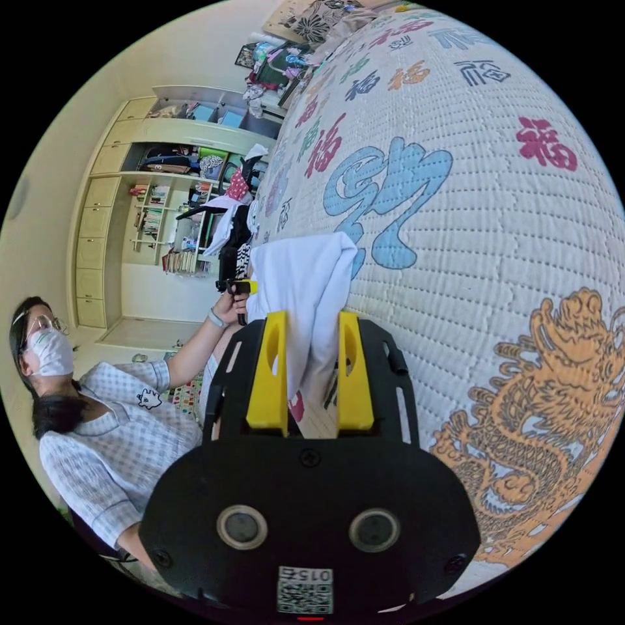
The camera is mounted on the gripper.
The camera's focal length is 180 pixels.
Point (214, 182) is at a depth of 60.4 inches.
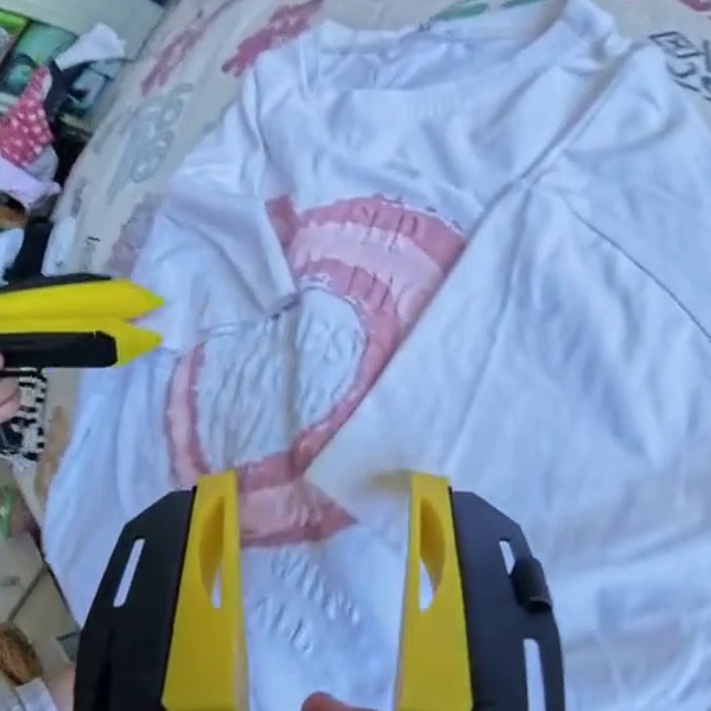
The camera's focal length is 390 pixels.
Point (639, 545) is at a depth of 4.6 inches.
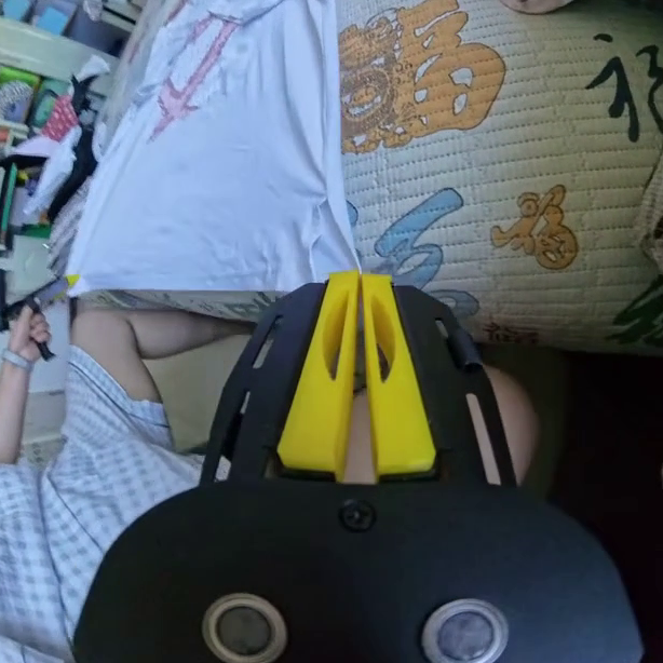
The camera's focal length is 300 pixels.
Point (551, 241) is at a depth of 5.9 inches.
